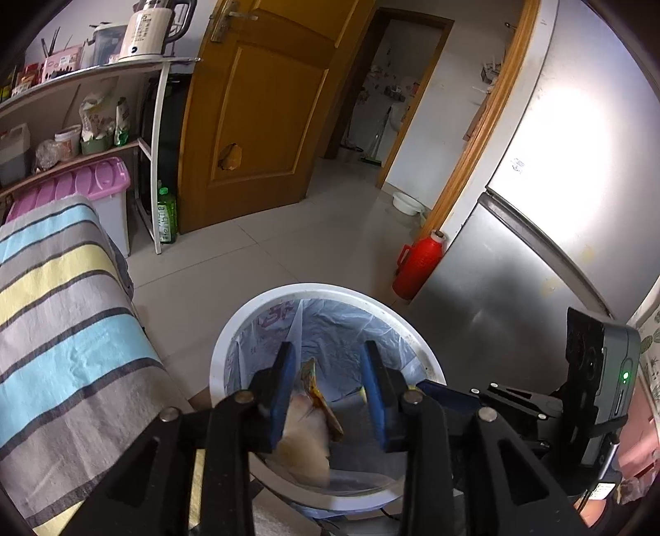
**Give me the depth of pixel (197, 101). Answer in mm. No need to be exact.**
627 millimeters

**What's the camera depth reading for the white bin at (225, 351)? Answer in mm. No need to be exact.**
200 millimeters

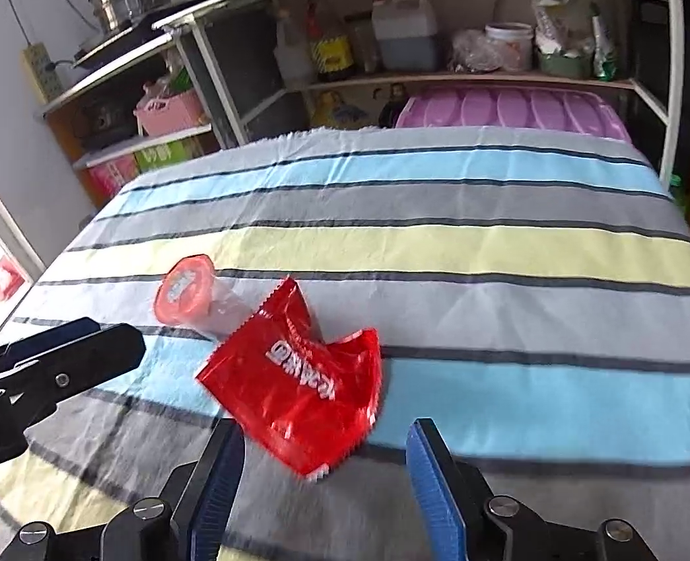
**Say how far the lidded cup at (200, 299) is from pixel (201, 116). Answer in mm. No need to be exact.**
901 millimeters

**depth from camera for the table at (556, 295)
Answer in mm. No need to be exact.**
190 millimeters

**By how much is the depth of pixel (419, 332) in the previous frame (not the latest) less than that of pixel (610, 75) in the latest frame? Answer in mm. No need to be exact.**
129 millimeters

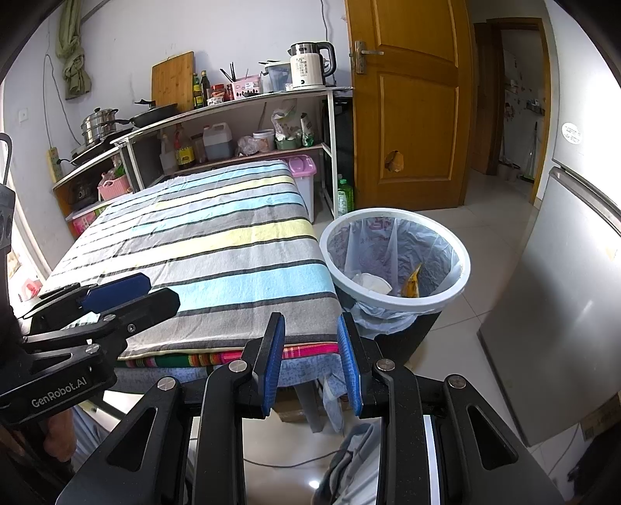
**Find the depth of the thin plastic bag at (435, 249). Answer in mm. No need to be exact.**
404 millimeters

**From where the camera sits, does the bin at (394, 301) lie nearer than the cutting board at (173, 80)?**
yes

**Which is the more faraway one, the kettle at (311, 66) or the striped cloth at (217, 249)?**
the kettle

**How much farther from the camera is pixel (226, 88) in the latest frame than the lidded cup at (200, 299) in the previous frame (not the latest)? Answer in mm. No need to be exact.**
870 millimeters

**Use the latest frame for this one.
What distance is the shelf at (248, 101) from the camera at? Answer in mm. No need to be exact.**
868 millimeters

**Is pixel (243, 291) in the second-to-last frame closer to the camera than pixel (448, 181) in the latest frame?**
yes

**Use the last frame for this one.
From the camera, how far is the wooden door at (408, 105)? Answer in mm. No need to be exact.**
967 millimeters

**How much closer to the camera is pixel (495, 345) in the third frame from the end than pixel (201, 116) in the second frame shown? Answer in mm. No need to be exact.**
444 millimeters

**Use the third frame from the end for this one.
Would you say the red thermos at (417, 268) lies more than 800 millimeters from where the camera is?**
yes

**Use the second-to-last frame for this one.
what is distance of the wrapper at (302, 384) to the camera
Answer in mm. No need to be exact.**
187 millimeters

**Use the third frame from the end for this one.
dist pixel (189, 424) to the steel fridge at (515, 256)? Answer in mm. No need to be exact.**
570 millimeters

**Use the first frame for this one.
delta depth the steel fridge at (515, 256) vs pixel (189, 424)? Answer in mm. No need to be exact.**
350 millimeters

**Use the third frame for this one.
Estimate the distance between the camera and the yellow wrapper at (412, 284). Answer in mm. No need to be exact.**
417 millimeters

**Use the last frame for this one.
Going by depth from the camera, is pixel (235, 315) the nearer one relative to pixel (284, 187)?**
yes

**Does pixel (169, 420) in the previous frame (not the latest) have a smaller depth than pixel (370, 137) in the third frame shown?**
yes

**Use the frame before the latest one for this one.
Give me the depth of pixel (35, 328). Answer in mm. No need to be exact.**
290 millimeters

